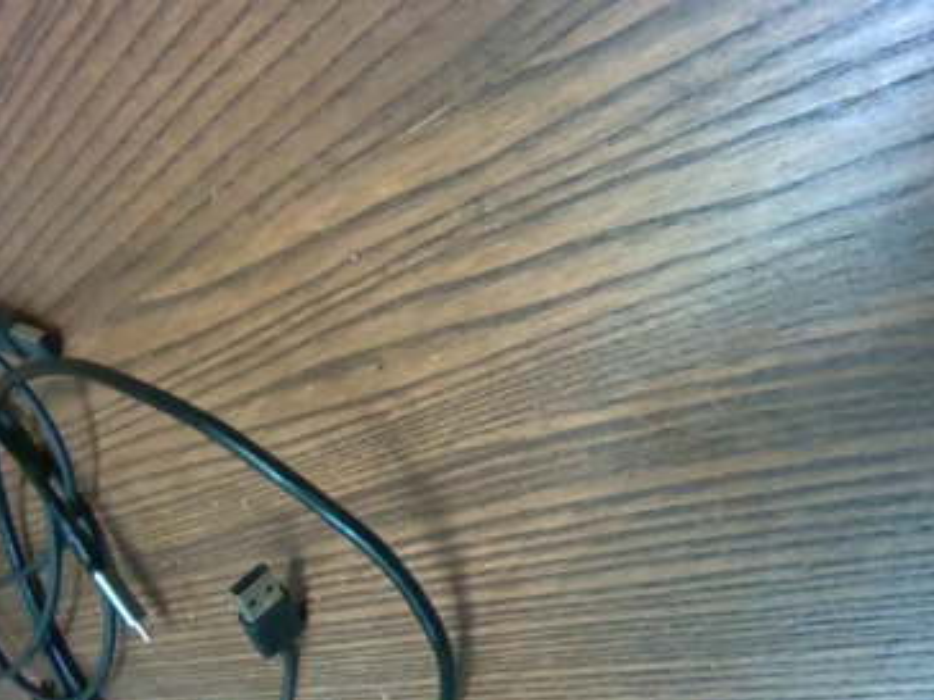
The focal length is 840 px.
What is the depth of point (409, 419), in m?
0.206
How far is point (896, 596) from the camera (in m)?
0.160
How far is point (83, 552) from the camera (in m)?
0.284
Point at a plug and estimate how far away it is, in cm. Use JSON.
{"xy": [270, 614], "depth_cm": 24.2}
